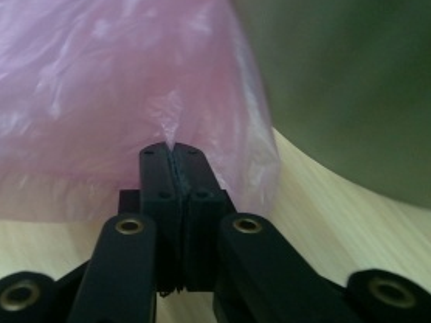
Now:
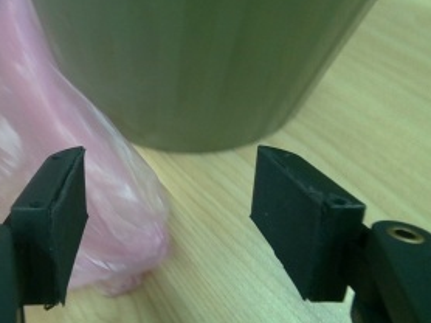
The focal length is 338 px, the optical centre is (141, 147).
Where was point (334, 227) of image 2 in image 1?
on the gripper
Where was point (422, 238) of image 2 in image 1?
on the gripper
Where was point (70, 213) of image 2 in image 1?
on the gripper
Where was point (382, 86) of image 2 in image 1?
out of view
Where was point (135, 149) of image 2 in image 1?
[347, 187]
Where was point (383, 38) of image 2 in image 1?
out of view
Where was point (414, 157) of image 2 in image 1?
out of view
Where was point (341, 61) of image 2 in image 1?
out of view
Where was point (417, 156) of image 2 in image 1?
out of view
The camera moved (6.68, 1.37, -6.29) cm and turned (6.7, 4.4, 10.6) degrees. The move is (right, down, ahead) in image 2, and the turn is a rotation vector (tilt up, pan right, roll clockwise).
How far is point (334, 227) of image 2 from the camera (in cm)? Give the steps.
Match in image 1: it moves with the camera, so can't triangulate
Depth ≈ 6.9 cm
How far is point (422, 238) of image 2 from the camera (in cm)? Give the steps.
Match in image 1: it moves with the camera, so can't triangulate
Depth ≈ 6.2 cm
